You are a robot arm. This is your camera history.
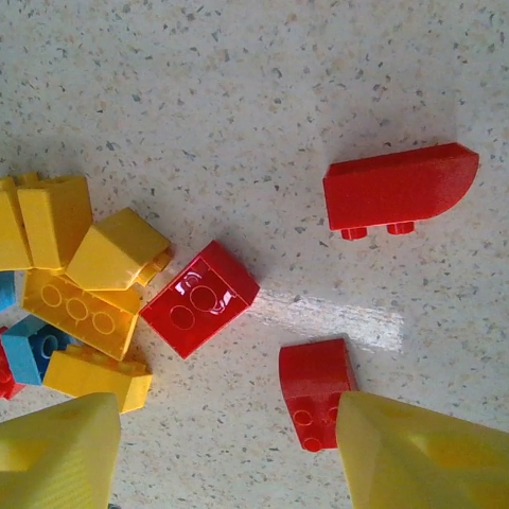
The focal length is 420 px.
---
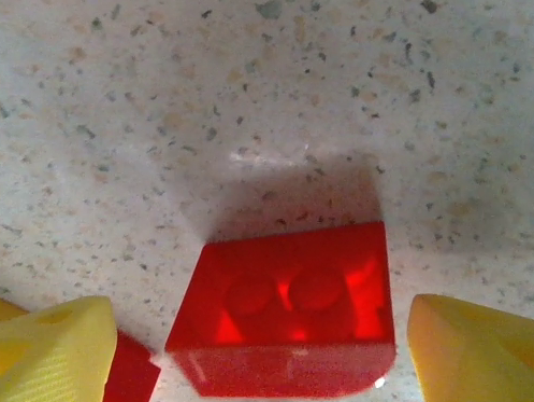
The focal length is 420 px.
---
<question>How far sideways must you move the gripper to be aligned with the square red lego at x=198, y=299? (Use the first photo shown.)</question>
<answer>Left by 0.5 inches.</answer>
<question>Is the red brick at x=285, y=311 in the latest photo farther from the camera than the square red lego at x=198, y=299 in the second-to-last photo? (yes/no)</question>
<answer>No.</answer>
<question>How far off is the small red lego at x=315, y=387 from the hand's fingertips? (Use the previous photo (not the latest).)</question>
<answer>4.2 inches.</answer>
